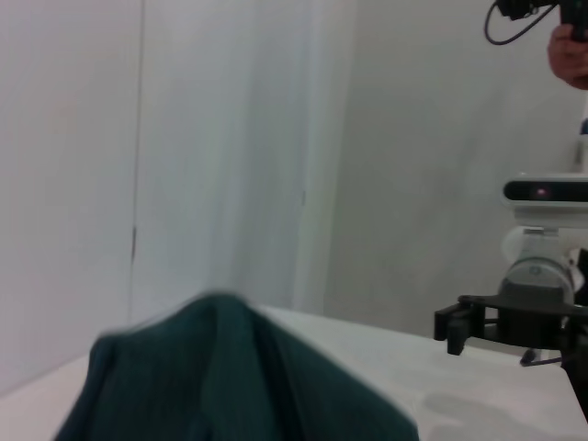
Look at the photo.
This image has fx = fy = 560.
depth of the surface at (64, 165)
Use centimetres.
56.6 centimetres

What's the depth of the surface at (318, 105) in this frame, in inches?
49.4 inches

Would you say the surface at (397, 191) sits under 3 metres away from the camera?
Yes

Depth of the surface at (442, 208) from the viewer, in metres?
1.425 metres

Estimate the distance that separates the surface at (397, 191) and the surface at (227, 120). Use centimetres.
68.8 centimetres

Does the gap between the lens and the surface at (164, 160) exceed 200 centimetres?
No

